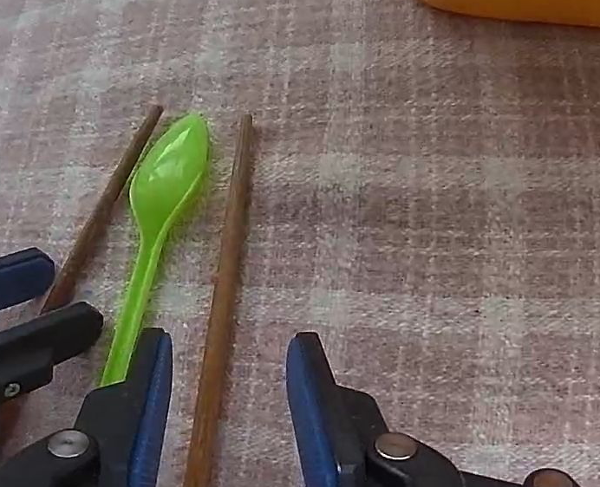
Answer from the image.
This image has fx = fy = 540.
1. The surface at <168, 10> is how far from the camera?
18.3 cm
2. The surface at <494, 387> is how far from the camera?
13.4 cm
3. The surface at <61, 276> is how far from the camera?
16.4 cm
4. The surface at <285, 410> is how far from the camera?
14.5 cm
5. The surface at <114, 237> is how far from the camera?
16.8 cm
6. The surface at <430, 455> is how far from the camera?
8.1 cm
